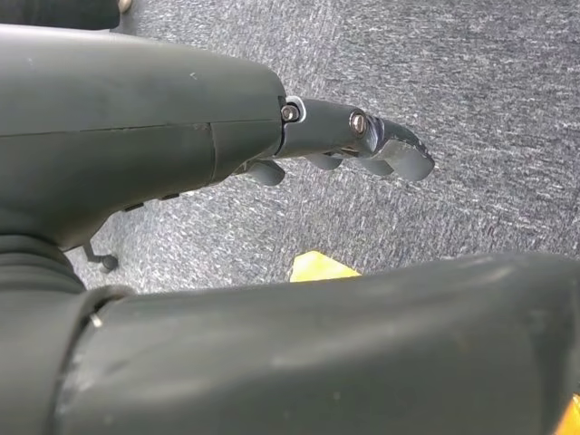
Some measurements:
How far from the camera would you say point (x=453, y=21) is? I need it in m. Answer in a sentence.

Point (x=453, y=21) sits 0.697 metres from the camera.

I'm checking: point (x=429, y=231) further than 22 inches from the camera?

Yes.

